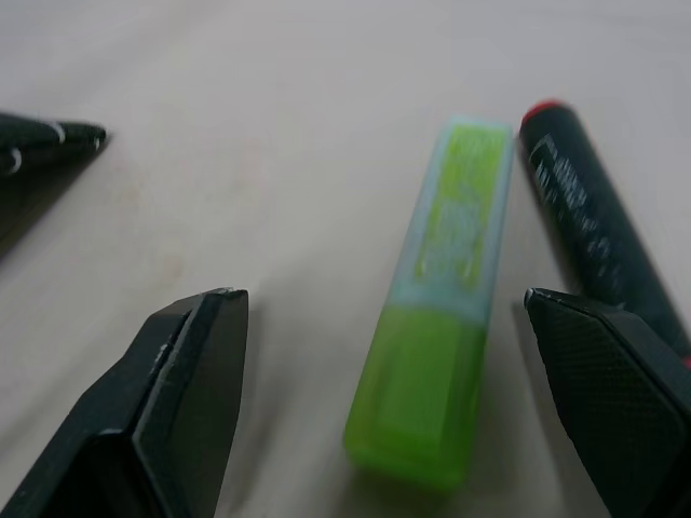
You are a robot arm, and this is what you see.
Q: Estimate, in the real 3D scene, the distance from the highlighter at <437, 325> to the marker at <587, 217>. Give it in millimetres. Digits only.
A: 53
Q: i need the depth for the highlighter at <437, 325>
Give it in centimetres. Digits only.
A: 9
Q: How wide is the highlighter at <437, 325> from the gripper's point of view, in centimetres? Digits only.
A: 2
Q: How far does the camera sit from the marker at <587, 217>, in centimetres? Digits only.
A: 11
